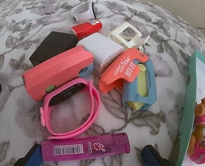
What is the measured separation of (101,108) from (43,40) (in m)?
0.111

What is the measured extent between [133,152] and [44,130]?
92 mm

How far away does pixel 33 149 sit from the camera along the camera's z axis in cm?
7.9

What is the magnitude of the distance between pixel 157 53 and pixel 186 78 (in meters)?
0.063

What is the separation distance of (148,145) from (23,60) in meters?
0.194

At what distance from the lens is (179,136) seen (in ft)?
0.351

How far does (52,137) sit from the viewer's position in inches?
3.68

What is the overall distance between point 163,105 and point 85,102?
0.307ft

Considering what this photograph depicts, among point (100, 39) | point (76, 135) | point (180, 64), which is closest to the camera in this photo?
point (76, 135)

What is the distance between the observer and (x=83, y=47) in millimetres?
117

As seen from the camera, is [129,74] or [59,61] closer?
[59,61]

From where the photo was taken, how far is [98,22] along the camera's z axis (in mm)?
187

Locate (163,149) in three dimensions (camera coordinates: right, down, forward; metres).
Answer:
(0.068, 0.067, 0.106)

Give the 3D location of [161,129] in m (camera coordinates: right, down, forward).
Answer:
(0.067, 0.049, 0.118)

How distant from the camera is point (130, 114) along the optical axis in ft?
0.410

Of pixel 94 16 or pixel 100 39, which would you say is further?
pixel 94 16

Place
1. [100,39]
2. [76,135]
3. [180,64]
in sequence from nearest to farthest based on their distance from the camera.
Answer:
[76,135] < [100,39] < [180,64]

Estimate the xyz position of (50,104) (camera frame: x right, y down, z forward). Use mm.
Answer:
(-51, 20, 112)

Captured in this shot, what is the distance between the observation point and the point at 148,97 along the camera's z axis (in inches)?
4.65

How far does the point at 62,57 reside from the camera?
106 millimetres

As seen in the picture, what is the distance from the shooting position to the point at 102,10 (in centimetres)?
24.6

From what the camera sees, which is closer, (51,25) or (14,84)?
(14,84)

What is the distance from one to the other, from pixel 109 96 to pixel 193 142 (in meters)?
0.105
